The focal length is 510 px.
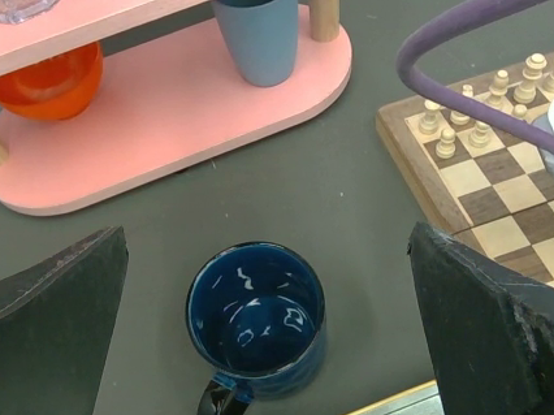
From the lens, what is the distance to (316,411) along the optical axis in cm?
36.9

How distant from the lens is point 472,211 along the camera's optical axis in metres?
0.405

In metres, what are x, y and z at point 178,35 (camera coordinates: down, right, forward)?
(-0.193, -0.111, 0.557)

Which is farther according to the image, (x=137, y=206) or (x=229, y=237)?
(x=137, y=206)

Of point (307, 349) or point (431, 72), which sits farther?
point (431, 72)

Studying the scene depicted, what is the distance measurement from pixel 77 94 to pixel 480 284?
1.491 ft

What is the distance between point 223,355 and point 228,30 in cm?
26.9

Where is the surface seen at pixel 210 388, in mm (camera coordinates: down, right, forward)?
(108, -40, 311)

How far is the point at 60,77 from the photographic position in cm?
49.4

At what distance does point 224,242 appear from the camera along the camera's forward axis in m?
0.448

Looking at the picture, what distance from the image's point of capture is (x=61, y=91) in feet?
1.549

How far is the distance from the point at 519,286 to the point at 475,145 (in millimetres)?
364

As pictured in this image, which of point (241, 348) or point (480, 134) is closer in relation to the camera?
point (241, 348)

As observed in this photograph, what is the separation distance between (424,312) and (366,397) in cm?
25.7

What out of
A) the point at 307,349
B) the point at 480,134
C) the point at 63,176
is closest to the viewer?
the point at 307,349

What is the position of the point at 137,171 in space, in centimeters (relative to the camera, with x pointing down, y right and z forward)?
(-3.4, -13.0, 46.7)

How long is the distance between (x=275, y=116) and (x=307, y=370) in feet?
0.782

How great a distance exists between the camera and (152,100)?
0.509 metres

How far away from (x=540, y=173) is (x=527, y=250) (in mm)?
73

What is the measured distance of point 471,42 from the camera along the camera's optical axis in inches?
20.99

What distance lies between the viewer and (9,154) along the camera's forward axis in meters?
0.494

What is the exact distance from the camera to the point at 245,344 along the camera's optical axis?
1.291 ft

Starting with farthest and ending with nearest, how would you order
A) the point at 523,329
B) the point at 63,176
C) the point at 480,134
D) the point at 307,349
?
the point at 63,176 → the point at 480,134 → the point at 307,349 → the point at 523,329
